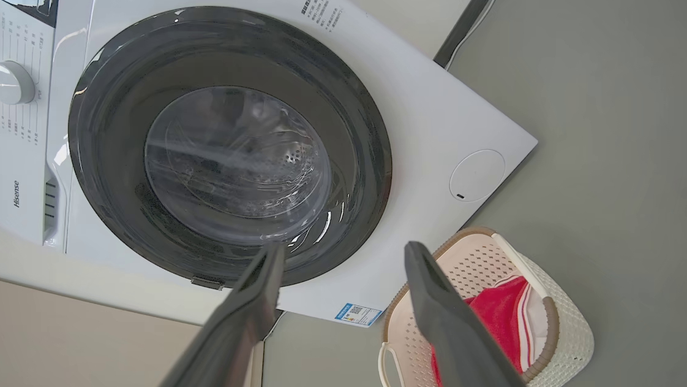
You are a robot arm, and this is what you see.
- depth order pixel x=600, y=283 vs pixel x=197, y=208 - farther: pixel x=197, y=208
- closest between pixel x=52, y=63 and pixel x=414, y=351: pixel x=52, y=63
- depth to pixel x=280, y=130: 539 millimeters
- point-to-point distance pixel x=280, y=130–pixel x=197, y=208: 237 millimeters
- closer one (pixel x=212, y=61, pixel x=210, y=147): pixel x=212, y=61
